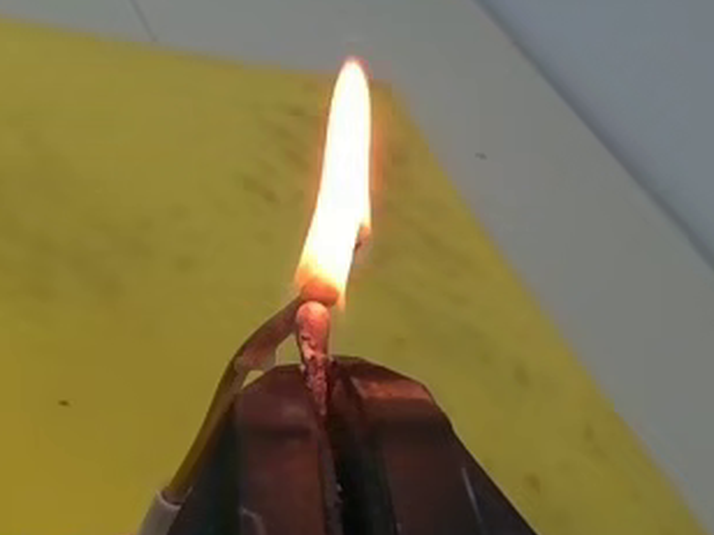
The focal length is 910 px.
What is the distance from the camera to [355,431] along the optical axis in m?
0.08

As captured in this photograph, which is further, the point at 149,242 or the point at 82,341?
the point at 149,242

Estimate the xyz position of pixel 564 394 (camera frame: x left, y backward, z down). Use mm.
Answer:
(-90, -411, 56)

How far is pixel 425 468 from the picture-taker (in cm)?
7.4

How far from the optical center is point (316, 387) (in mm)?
88

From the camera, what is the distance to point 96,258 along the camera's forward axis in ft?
1.02

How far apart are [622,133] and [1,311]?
584mm

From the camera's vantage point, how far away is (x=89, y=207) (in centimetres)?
33.0

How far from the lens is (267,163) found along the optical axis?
16.67 inches

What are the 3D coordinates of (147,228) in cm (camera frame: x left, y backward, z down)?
(8.0, -33.9, -1.5)

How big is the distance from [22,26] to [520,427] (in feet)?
0.92

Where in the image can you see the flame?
[337, 188]

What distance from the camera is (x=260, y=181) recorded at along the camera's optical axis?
407 millimetres

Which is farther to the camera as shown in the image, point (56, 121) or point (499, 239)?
point (499, 239)

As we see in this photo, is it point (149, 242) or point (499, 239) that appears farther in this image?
point (499, 239)

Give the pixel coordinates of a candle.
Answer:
[214,413]

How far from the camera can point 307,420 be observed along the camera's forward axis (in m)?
0.08

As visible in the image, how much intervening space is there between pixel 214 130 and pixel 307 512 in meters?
0.37
